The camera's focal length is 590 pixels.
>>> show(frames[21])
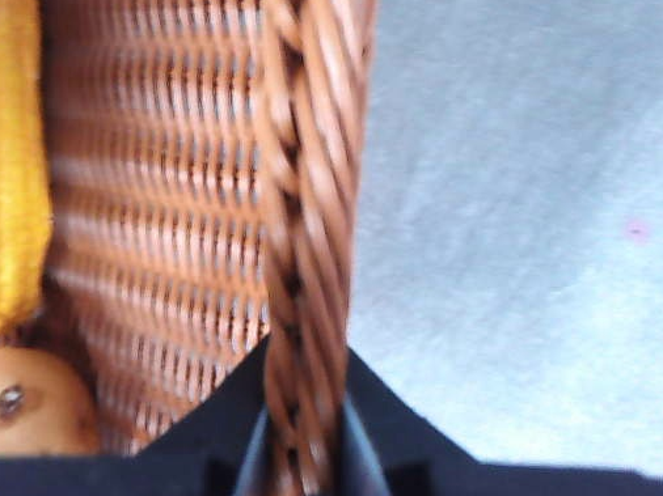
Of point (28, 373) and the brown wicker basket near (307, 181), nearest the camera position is the brown wicker basket near (307, 181).
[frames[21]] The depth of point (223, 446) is 8.2cm.
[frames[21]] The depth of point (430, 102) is 27.0cm.
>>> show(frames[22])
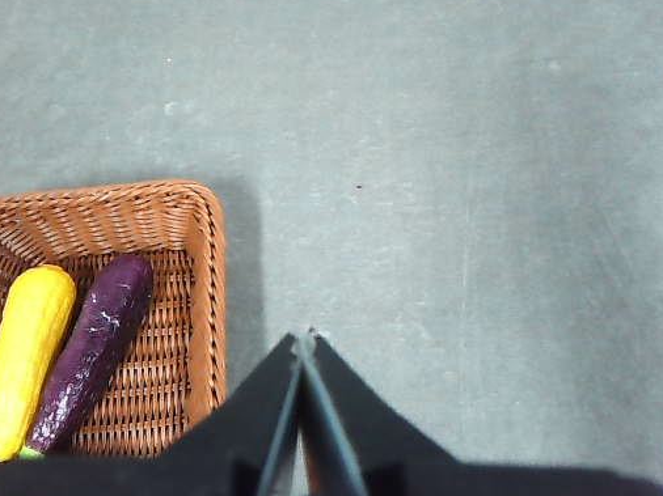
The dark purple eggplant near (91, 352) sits 38.7cm from the camera.
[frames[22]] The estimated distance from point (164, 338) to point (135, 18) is 32.5cm.
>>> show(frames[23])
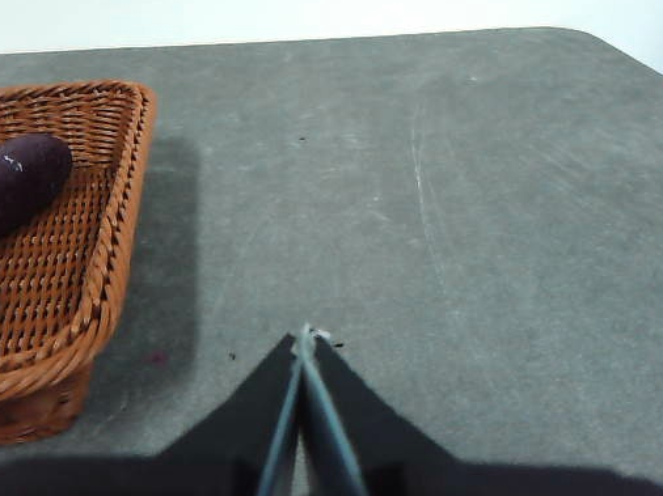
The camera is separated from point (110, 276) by 23.2cm.
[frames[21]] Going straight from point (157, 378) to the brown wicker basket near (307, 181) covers 13.0cm.
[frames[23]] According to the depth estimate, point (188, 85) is 58.3cm from the camera.
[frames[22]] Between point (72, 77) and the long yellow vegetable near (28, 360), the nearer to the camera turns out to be the long yellow vegetable near (28, 360).
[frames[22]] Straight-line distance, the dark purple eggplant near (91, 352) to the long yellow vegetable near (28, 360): 4.2cm.
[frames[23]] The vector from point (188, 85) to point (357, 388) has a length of 53.7cm.
